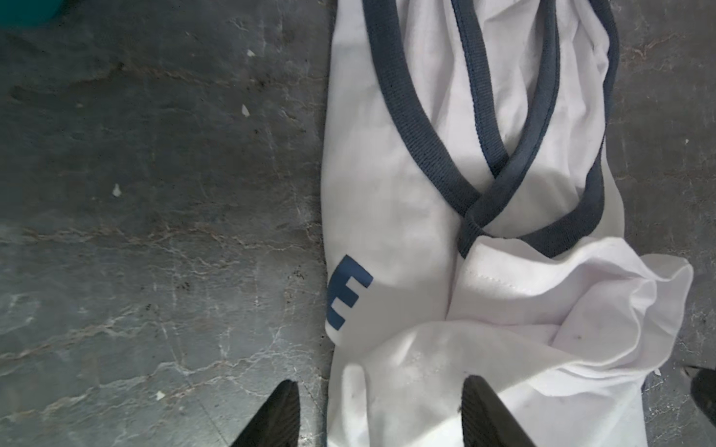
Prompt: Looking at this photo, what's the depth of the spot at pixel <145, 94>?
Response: 138 millimeters

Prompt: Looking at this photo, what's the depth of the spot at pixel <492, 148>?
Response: 173 millimeters

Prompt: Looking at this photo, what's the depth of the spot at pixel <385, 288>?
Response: 151 millimeters

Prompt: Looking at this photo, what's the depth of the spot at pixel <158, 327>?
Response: 141 millimeters

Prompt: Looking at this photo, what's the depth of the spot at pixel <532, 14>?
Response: 191 millimeters

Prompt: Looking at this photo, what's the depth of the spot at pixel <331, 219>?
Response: 154 millimeters

